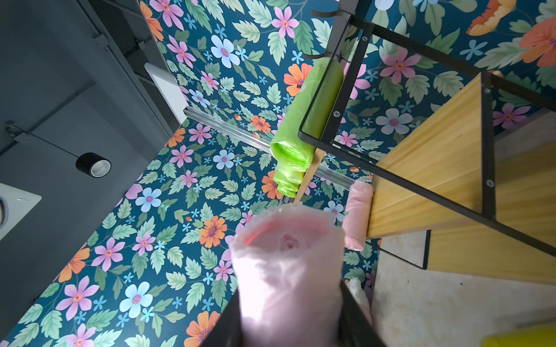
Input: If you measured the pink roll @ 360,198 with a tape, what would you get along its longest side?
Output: 14.8 centimeters
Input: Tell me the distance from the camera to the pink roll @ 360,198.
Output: 44.0 centimeters
